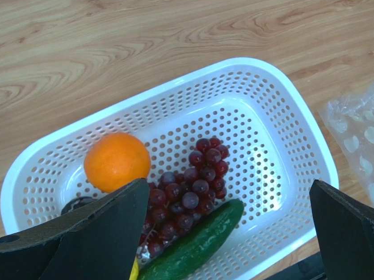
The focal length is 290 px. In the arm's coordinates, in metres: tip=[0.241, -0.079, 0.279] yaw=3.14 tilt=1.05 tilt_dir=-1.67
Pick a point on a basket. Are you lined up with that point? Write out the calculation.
Basket: pixel (289, 120)
Where the gripper would land if lowered straight down: (200, 194)
Error right in the picture ≈ 0.119 m
Error up in the picture ≈ 0.100 m
Picture right, in the arm's axes = (cos(yaw), sin(yaw)) = (cos(3.14), sin(3.14)) = (-1.000, 0.002)
Picture up, in the arm's axes = (-sin(yaw), cos(yaw)) = (-0.002, -1.000)
Move = error right × picture right + error up × picture up = 0.119 × (-1.000, 0.002) + 0.100 × (-0.002, -1.000) = (-0.119, -0.100) m
Goal = tip + move = (0.241, -0.079) + (-0.119, -0.100) = (0.122, -0.179) m
Length of the move = √((-0.119)² + (-0.100)²) = 0.155 m
Lined up (within 0.02 m)? 0.155 ≥ 0.02, so no
